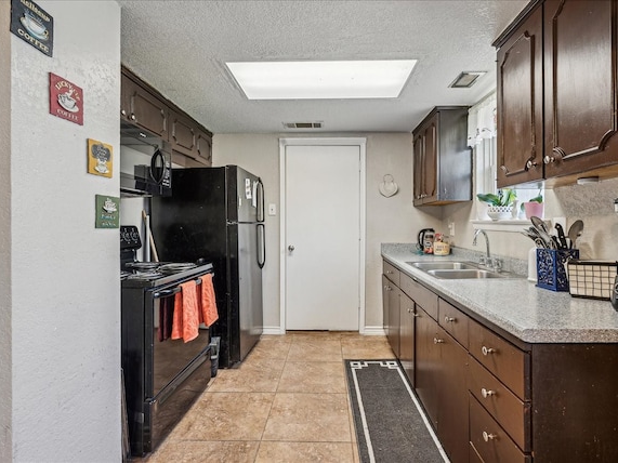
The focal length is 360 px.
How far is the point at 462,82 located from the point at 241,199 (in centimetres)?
189

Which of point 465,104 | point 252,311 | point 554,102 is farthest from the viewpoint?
point 252,311

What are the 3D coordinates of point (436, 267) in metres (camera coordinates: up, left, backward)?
(-0.29, -1.01, -2.79)

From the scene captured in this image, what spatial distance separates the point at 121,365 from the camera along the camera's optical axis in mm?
1888

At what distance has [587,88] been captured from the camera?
4.01ft

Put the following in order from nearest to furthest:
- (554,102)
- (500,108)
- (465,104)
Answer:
1. (554,102)
2. (500,108)
3. (465,104)

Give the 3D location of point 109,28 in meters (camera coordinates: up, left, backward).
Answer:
(0.89, 0.87, -1.62)

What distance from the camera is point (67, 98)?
1.37 meters

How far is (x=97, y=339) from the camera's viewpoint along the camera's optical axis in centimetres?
153

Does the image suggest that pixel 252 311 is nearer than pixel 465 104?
No

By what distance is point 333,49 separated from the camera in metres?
2.02

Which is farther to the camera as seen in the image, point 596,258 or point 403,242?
point 403,242

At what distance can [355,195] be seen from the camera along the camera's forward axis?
3873 millimetres

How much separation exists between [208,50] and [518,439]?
227cm

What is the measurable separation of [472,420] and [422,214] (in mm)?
2602

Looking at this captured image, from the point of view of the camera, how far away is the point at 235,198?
2.96 meters

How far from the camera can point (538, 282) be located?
173 centimetres

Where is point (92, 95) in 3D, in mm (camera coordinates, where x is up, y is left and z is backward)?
(562, 893, -1524)

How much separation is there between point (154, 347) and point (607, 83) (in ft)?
7.30

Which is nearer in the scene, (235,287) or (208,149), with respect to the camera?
(235,287)

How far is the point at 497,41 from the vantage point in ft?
6.05

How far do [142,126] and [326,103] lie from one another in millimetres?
1362

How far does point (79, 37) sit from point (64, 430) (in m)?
1.49
